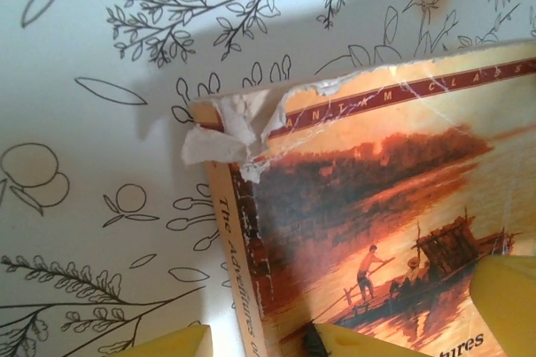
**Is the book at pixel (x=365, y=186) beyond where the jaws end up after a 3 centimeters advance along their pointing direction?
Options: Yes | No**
No

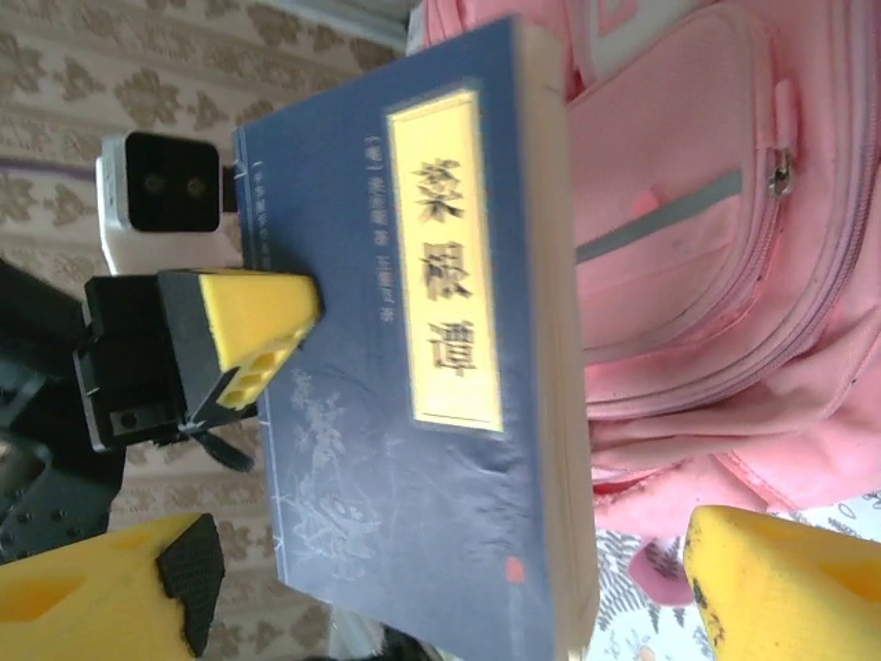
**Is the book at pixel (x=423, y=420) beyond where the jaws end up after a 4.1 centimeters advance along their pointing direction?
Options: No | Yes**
Yes

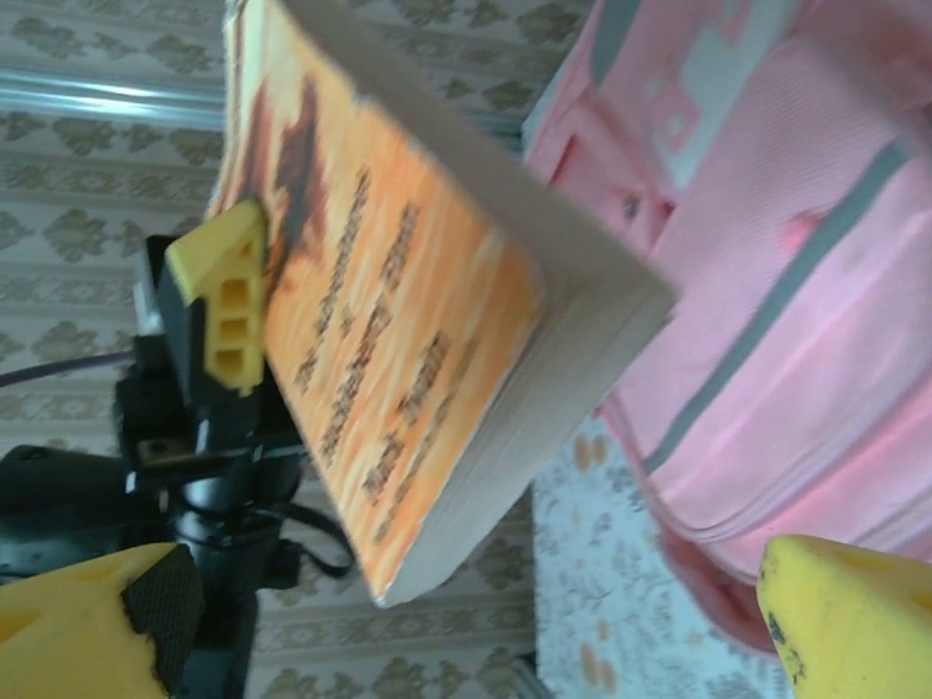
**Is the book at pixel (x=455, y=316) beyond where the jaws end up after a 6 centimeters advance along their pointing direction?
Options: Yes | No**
No

